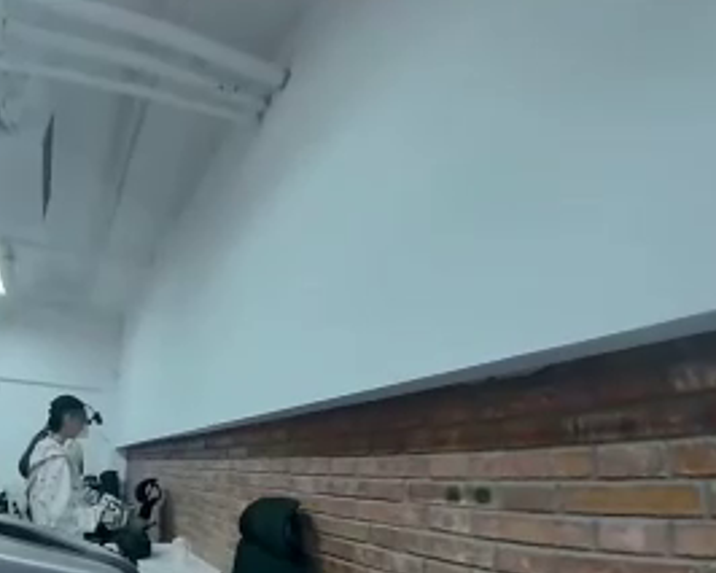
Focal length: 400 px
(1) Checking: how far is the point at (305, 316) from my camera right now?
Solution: 1.180 metres
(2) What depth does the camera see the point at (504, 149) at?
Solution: 0.783 metres
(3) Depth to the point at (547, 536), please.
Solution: 0.614 metres
